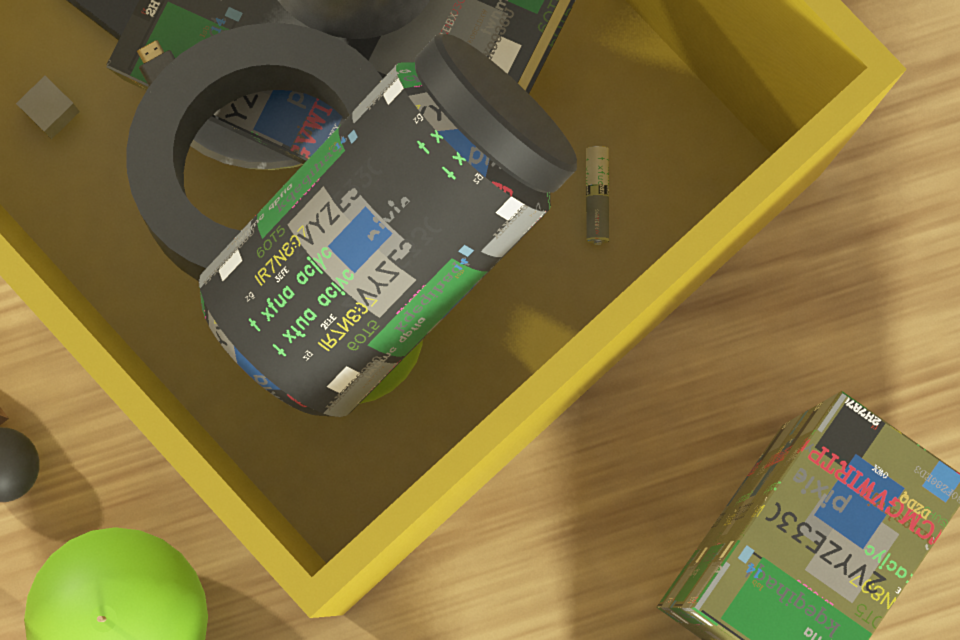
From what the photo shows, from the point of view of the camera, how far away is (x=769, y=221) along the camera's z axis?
1081 millimetres

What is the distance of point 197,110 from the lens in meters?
0.988

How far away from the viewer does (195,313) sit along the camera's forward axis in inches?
42.56

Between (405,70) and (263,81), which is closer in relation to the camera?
(405,70)

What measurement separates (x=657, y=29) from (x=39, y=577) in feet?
1.233

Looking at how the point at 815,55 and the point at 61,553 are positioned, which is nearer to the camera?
the point at 815,55

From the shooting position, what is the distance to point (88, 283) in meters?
1.082

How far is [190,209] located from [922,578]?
1.234ft

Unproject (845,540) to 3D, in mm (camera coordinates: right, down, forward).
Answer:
(140, 84, 897)

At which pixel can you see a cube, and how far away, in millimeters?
[48,107], 1074 millimeters

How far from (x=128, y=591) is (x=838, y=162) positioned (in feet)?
1.250

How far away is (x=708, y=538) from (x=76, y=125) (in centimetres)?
34.8

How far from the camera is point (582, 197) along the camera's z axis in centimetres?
108.8

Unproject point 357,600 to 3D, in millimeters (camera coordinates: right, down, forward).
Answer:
(-55, 126, 1056)

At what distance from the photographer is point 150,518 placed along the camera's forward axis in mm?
1073

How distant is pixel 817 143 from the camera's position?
0.871 m

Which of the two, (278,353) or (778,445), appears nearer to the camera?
(278,353)

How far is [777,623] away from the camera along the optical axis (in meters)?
0.893
